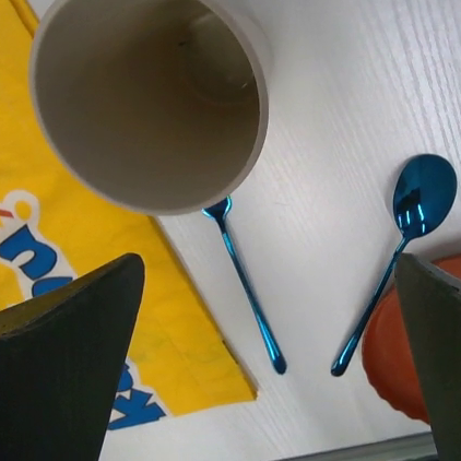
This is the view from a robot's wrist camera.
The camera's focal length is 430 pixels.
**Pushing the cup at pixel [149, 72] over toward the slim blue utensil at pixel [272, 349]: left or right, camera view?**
right

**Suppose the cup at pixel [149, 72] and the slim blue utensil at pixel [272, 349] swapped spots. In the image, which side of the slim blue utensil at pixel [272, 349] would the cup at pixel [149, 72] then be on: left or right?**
right

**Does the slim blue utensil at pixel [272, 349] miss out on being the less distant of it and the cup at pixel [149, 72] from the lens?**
yes

